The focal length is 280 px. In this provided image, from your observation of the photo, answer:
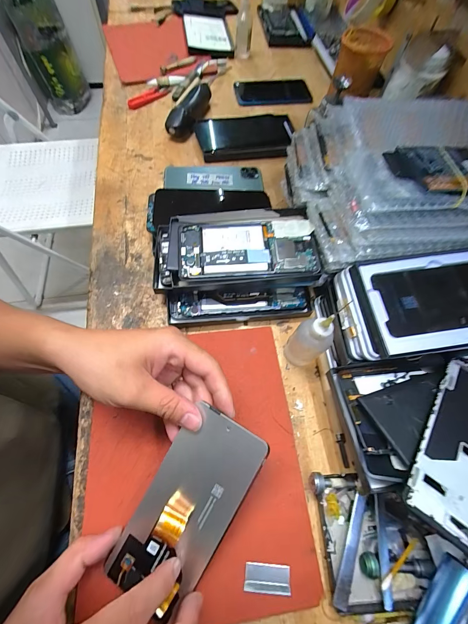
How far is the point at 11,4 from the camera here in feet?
3.681

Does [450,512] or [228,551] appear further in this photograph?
[228,551]

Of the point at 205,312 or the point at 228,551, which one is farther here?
the point at 205,312

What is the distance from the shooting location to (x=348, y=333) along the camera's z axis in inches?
11.46

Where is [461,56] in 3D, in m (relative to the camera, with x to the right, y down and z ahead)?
(0.314, -0.354, 0.382)

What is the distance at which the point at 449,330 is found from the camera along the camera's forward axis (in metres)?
0.261

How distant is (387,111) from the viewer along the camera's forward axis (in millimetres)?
300

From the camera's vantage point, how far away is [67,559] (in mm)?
213

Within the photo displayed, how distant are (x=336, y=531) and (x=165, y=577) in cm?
15.4

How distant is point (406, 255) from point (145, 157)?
16.36 inches

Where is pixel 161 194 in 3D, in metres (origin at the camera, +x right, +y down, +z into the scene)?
(-0.103, -0.165, 0.390)

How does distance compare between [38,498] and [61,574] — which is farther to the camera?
[38,498]

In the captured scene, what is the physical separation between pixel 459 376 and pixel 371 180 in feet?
0.662

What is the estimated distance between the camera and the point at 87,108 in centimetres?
139.5

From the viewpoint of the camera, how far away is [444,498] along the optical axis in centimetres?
19.3

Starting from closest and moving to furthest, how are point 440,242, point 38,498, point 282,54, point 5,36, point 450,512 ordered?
1. point 450,512
2. point 440,242
3. point 38,498
4. point 282,54
5. point 5,36

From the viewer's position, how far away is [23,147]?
820 mm

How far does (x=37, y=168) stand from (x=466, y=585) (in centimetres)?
116.2

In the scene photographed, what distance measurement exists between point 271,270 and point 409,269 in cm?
13.9

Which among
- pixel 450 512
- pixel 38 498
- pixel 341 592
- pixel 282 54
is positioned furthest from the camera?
pixel 282 54

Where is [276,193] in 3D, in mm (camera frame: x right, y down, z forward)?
(66, -187, 437)

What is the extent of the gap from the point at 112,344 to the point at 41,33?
1714mm

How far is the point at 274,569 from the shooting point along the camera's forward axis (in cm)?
24.1
